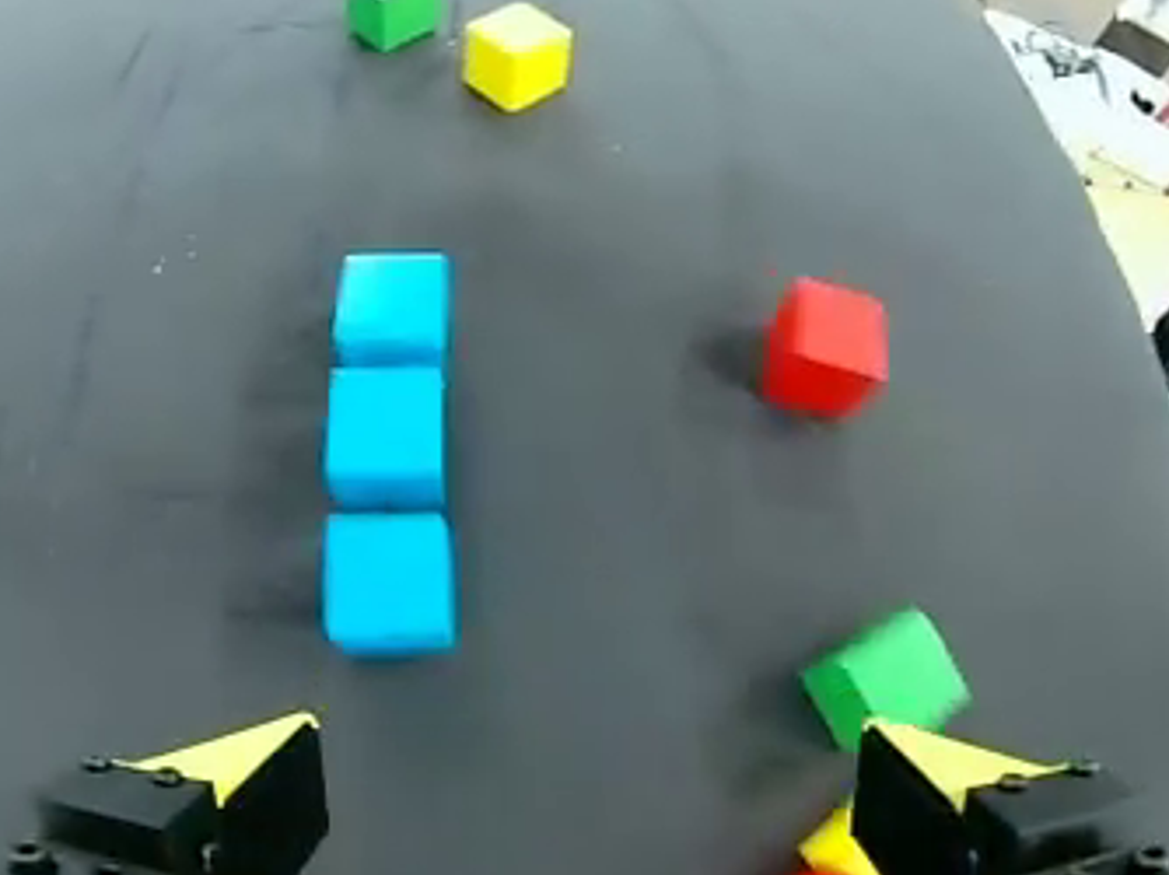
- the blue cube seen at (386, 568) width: 3 centimetres.
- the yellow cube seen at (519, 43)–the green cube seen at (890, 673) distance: 25 centimetres.
